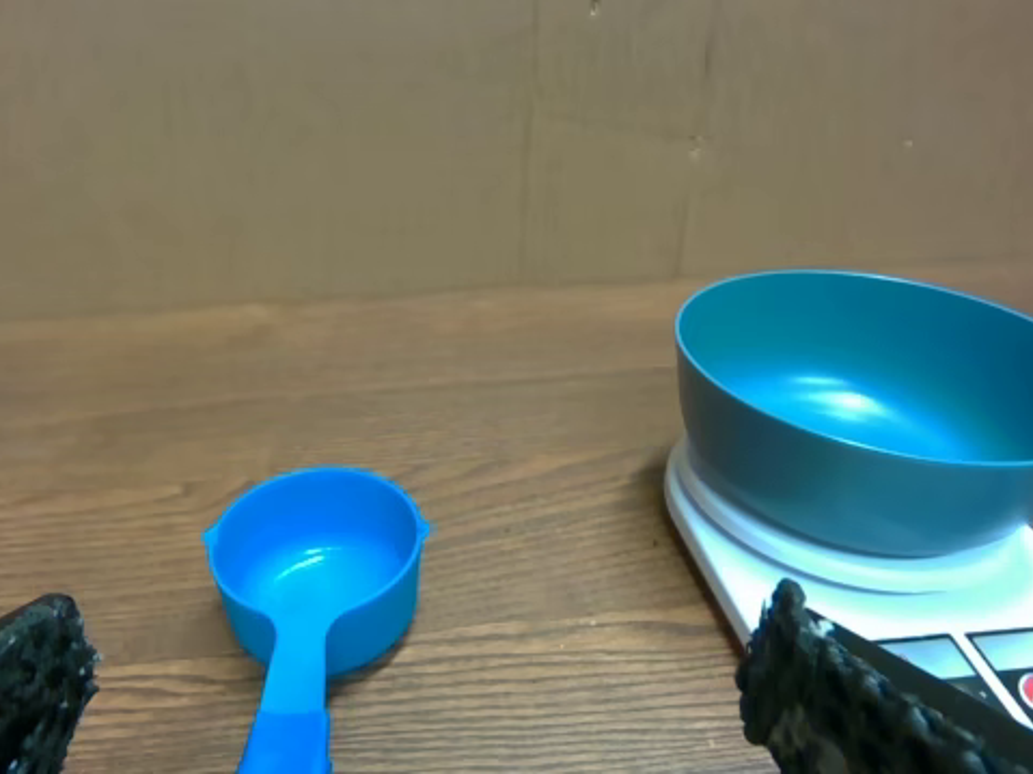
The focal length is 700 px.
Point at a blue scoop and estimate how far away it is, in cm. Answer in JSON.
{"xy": [315, 537], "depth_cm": 33.2}
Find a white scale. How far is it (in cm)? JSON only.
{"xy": [993, 613], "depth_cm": 27.9}
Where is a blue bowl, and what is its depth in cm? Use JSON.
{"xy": [900, 415], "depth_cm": 35.6}
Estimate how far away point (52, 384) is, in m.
0.500
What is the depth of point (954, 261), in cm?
66.2
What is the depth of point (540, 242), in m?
0.620
